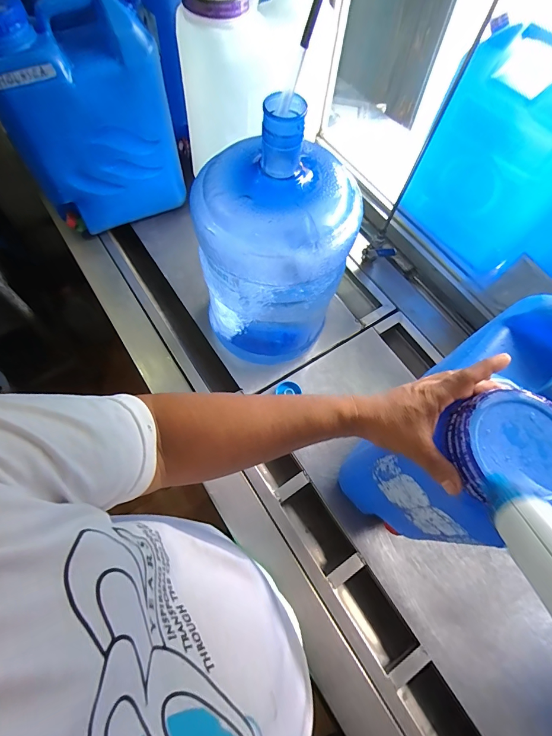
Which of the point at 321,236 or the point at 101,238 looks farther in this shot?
the point at 101,238

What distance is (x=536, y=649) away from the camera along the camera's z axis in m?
0.622

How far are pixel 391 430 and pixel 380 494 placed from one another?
0.319 m

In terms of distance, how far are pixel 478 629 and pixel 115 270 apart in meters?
1.048

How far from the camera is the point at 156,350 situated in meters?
1.048

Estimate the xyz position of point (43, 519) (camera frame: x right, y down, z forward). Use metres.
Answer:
(-0.138, 0.090, 0.212)

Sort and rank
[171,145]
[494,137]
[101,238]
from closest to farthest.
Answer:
[494,137]
[171,145]
[101,238]

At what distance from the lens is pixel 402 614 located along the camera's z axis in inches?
25.20

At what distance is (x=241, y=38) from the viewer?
27.18 inches

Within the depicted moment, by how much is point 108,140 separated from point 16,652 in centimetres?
89.1

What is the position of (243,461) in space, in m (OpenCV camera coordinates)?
(-0.035, 0.098, 0.383)

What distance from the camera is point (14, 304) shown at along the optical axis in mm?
886

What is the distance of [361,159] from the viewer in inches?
45.00

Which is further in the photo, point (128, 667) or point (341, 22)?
point (341, 22)

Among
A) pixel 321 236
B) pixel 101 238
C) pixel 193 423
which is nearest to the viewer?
pixel 193 423

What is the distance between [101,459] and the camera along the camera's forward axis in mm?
281

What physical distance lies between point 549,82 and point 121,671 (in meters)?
0.978

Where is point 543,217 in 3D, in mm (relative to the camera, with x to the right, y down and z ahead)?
(529, -297, 753)

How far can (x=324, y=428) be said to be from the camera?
0.375 meters

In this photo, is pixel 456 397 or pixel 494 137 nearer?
pixel 456 397

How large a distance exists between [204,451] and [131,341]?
76.0 centimetres

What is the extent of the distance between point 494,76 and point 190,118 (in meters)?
0.627

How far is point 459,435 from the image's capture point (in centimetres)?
35.6
